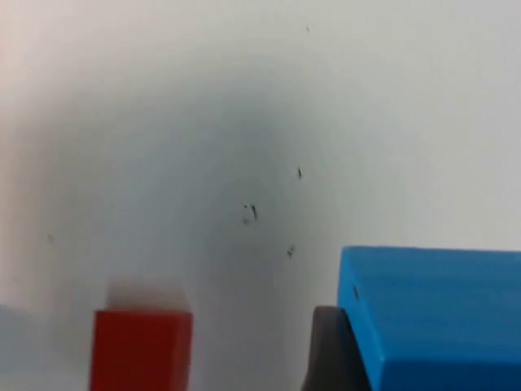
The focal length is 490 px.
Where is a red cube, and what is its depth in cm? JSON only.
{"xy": [142, 348], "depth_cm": 27.9}
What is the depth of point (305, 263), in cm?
32.8
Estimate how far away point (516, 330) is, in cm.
8.6
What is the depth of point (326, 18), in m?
0.342
